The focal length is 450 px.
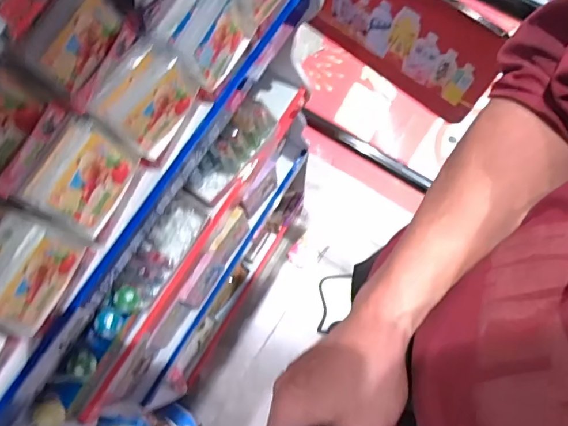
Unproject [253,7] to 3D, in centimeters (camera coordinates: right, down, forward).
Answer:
(-3.2, -21.9, 48.5)

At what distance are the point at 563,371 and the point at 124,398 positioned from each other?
735mm

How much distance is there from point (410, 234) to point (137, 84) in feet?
0.953

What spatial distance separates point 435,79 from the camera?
686 mm

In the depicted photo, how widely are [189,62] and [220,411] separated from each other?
0.991 m

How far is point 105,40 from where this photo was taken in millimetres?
394

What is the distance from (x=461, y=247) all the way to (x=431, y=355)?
7.4 centimetres

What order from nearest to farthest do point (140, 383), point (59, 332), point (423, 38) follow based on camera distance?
point (59, 332) → point (423, 38) → point (140, 383)

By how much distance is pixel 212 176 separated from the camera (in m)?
0.686

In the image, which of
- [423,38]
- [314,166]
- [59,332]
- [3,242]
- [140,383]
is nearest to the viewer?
[3,242]

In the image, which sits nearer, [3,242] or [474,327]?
[474,327]

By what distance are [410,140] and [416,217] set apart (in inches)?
44.27

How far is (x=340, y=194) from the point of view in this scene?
1.341 m

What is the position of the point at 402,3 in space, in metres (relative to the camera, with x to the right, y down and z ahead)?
(0.160, -0.283, 0.612)

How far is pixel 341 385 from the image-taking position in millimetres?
283

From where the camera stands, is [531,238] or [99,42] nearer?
[531,238]

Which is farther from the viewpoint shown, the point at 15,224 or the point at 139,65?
the point at 139,65

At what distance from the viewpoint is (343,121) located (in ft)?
4.556

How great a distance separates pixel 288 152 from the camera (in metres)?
0.956

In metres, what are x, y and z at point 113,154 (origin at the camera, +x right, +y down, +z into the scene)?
(-0.163, -0.056, 0.432)

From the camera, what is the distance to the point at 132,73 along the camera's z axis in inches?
16.73

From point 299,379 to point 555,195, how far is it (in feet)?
0.676

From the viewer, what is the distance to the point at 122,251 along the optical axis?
0.457 m
